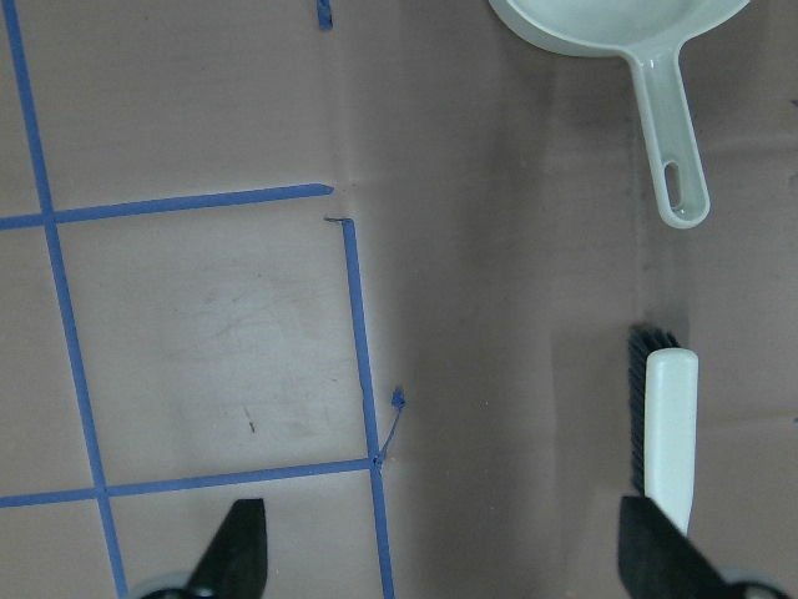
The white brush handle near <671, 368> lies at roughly 43.8 cm from the camera.
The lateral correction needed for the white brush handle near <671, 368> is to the right.
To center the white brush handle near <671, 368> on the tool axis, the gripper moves 18.9 cm right and 2.4 cm down.
